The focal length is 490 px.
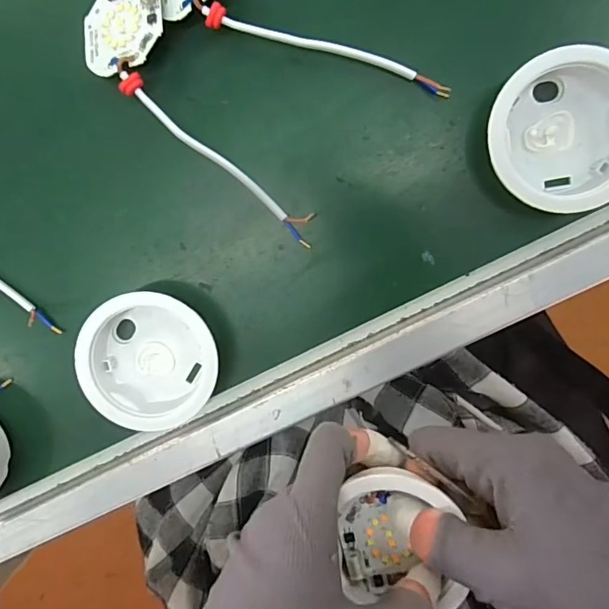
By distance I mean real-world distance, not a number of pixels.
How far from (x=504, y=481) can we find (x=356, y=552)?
0.266ft

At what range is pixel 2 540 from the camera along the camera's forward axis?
0.29 m

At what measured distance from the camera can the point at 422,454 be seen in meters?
0.24

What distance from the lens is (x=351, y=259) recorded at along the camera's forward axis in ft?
0.87

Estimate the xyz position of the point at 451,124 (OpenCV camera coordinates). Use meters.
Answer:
(0.075, -0.092, 0.245)

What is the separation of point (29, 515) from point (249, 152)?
0.806ft

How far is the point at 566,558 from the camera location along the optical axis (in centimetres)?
19.4

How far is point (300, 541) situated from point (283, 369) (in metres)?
0.10

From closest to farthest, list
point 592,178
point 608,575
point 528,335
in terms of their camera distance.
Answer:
point 608,575 → point 592,178 → point 528,335

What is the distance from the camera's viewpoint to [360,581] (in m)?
0.25

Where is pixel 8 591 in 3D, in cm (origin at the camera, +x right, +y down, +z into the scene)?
(-67.4, 64.8, 114.8)

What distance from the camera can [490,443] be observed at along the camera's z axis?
0.23 metres

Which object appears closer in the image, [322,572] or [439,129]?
[322,572]

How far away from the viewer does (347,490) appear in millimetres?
233

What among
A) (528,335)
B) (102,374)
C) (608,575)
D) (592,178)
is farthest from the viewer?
(528,335)

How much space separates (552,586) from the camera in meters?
0.20

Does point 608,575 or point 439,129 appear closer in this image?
point 608,575

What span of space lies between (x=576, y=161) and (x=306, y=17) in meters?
0.15

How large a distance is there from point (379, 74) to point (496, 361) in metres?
0.23

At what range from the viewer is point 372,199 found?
256 millimetres

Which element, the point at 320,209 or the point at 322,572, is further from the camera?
the point at 320,209

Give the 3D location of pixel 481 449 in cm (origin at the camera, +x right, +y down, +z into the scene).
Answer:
(7.8, 6.3, 22.4)
